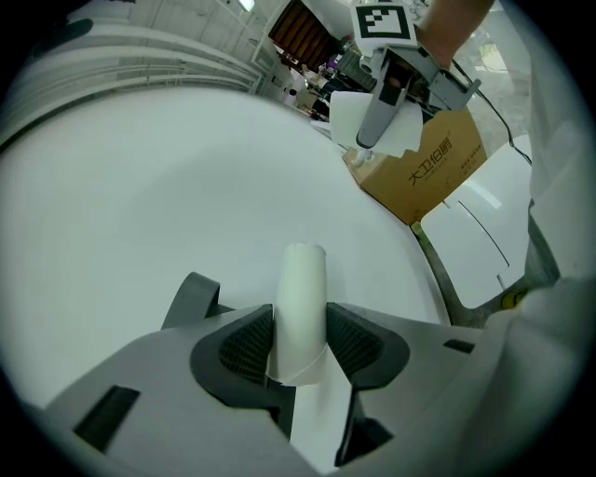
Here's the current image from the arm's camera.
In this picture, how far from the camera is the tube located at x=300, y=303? It's 0.093 m away.
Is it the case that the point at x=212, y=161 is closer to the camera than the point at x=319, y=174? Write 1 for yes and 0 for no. 1
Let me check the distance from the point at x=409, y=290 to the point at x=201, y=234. 0.581 m or so.
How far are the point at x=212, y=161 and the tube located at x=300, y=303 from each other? Approximately 0.348 m.
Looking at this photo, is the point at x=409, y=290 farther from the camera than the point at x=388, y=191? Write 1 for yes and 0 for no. 0
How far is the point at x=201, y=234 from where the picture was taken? Maybe 0.173 m.
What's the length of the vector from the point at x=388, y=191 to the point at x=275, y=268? They're about 0.883 m apart.
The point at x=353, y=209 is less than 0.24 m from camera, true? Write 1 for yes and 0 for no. 0
